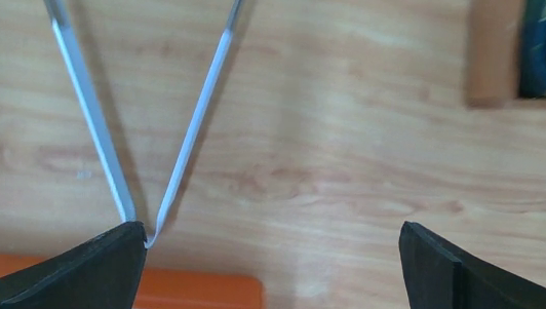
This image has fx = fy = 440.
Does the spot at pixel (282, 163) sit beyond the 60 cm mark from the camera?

No

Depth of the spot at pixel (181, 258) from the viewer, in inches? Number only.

12

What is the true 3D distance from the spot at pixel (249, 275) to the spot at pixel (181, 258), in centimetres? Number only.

5

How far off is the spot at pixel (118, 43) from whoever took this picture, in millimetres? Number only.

292

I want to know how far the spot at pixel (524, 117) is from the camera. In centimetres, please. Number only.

31

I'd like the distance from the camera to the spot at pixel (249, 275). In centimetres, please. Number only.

31

